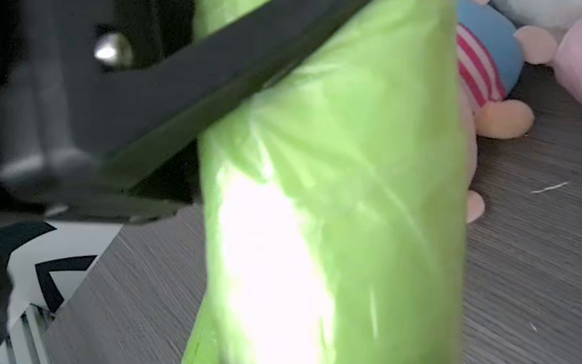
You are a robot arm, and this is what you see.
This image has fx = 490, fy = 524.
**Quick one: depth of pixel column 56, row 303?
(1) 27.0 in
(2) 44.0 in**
(1) 27.0 in

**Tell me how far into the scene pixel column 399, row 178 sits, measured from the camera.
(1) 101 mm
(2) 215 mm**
(1) 101 mm

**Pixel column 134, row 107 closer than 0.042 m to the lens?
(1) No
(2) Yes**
(1) No

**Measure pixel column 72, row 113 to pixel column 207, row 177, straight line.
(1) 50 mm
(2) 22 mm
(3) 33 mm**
(3) 33 mm

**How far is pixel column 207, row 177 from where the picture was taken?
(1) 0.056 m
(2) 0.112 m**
(2) 0.112 m

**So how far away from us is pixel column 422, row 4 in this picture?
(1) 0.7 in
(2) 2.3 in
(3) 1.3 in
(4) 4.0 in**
(4) 4.0 in

